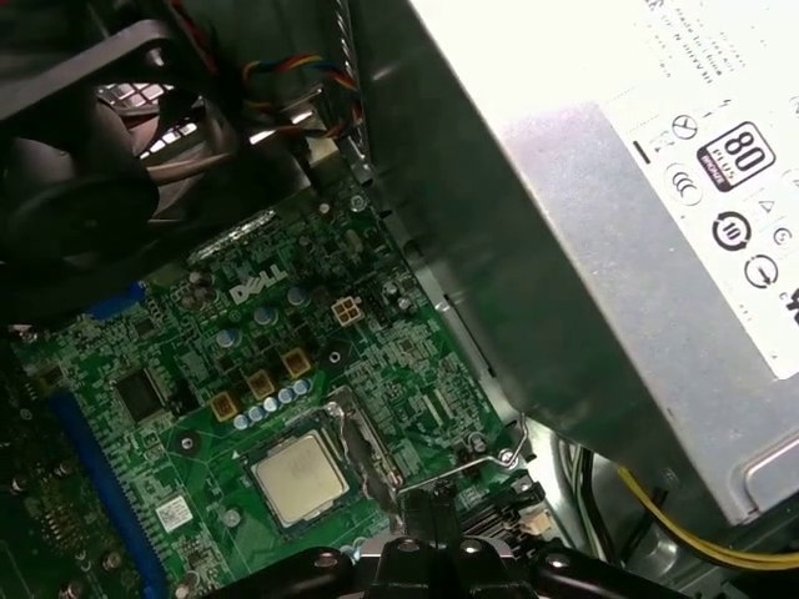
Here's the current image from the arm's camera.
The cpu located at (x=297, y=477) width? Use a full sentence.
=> Edge to edge, the cpu located at (x=297, y=477) spans 3.3 centimeters.
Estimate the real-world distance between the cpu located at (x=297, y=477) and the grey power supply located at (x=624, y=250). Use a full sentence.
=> Measured point to point, the cpu located at (x=297, y=477) and the grey power supply located at (x=624, y=250) are 17.3 centimeters apart.
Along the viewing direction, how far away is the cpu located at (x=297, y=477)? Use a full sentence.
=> Relative to the camera, the cpu located at (x=297, y=477) sits at a depth of 21.1 centimeters.
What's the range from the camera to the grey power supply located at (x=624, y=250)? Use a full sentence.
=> Seen from the camera, the grey power supply located at (x=624, y=250) lies at a depth of 8.3 centimeters.
